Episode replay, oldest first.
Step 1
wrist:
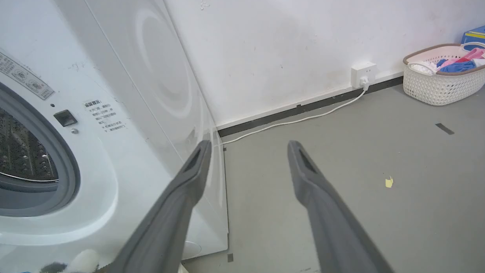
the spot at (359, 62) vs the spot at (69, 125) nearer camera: the spot at (69, 125)
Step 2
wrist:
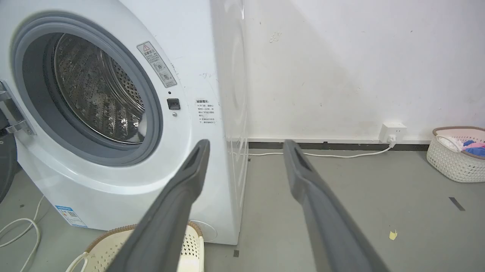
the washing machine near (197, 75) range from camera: 11.9 inches
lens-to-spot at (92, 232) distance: 25.3 inches
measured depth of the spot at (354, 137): 35.9 inches
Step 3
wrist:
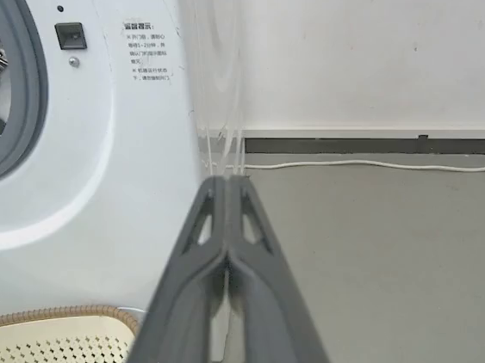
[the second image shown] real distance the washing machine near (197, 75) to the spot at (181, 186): 10.3 inches
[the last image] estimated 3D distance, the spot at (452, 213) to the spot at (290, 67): 16.8 inches
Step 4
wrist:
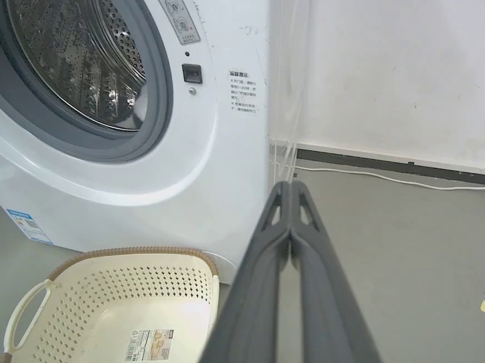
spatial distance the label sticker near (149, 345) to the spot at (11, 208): 16.9 inches
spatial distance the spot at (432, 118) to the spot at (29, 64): 38.6 inches
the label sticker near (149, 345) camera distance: 21.6 inches
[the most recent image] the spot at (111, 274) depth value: 22.6 inches
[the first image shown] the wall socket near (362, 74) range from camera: 32.0 inches
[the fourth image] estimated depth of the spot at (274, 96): 12.8 inches
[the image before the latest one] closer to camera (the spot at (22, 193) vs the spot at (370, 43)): the spot at (22, 193)
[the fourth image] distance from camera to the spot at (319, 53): 28.9 inches
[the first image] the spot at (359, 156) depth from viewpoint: 25.9 inches
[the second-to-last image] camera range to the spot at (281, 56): 33.7 inches
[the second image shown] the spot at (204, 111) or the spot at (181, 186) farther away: the spot at (204, 111)
